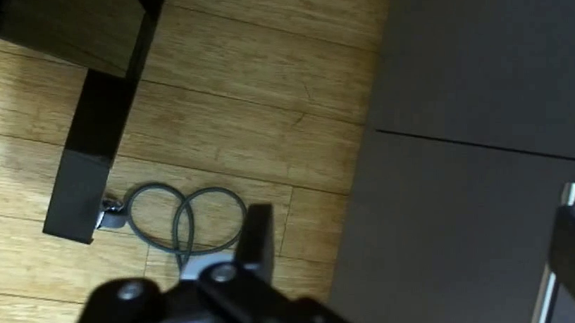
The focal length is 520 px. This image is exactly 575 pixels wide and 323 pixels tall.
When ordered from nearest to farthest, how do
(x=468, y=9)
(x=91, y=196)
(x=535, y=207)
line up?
1. (x=535, y=207)
2. (x=468, y=9)
3. (x=91, y=196)

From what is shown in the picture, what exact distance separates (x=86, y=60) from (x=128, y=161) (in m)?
0.44

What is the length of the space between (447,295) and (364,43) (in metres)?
0.58

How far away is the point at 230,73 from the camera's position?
91.7 cm

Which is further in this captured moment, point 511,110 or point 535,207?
point 511,110

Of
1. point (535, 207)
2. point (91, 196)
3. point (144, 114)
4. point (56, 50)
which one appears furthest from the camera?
point (144, 114)

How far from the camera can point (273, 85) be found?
0.93 meters

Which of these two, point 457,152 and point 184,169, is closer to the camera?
point 457,152

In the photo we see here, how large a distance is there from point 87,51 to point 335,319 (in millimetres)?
457

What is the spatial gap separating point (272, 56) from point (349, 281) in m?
0.41

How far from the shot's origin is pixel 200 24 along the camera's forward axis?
901 millimetres

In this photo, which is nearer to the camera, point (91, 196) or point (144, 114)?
point (91, 196)

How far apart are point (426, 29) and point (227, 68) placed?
1.253ft

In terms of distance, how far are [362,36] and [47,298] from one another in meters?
0.73

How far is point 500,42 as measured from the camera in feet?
1.53

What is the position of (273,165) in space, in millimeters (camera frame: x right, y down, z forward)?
(-24, 6, 943)

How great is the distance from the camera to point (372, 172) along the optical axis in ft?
2.55

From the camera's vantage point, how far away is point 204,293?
111mm

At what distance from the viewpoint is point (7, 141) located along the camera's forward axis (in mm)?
887

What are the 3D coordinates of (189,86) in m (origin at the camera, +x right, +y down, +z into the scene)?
(-0.169, -0.130, 0.911)

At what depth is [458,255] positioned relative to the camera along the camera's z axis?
0.47 m

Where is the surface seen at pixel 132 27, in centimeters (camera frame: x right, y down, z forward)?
(-19.8, -17.2, 67.2)

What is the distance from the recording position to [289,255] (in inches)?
37.99
